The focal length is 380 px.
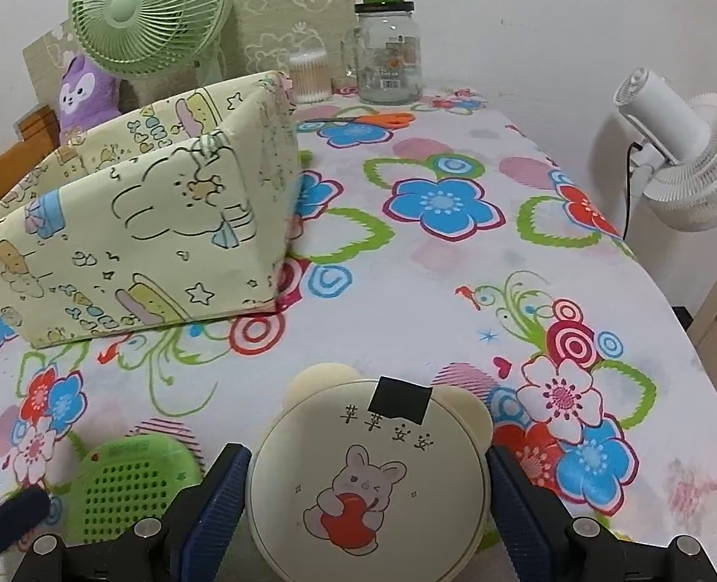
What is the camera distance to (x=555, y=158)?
25.21 inches

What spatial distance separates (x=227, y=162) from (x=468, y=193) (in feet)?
0.601

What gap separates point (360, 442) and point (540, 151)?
13.18 inches

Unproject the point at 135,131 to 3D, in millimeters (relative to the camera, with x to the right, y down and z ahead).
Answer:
(-172, -131, 245)

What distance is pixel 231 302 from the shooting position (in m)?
0.179

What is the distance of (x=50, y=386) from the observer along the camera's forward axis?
17.5cm

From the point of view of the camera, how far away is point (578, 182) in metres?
0.671

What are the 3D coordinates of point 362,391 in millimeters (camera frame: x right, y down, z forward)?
(1, 32, 119)

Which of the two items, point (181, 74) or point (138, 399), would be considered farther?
point (181, 74)

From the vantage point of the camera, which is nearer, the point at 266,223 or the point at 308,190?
the point at 266,223

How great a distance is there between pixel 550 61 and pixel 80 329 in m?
0.725

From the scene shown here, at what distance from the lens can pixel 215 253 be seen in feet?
0.524

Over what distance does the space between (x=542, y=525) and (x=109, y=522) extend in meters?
0.157

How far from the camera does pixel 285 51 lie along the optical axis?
511 mm

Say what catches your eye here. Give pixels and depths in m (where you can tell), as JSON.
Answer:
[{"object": "yellow cartoon-print fabric box", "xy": [134, 218], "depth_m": 0.141}, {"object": "purple plush", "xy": [84, 94], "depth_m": 0.423}, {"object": "white fan", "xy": [694, 150]}, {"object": "green desk fan", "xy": [153, 0]}, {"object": "cotton-swab tub", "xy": [311, 75], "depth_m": 0.472}]

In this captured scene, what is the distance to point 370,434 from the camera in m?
0.109

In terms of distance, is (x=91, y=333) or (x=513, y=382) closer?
(x=513, y=382)

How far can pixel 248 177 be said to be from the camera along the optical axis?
0.495ft
